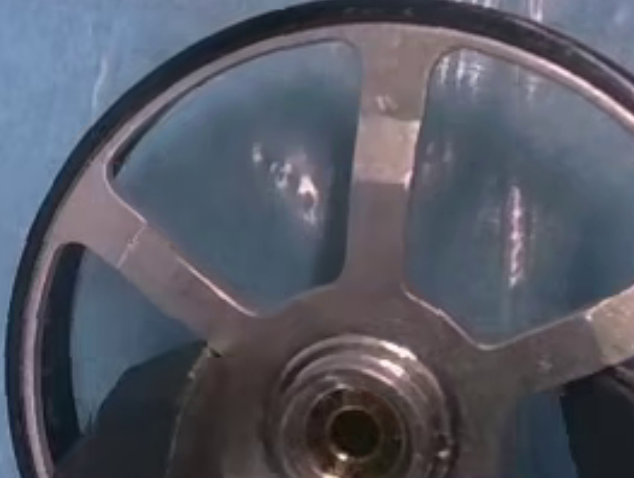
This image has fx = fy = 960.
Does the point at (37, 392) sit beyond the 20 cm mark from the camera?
No.
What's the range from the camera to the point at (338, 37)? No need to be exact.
11 cm.
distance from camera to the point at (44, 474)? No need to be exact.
12 cm.
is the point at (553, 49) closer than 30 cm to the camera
Yes.
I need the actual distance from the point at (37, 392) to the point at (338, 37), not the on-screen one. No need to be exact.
6 cm.
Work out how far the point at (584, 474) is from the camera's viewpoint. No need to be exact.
9 cm.
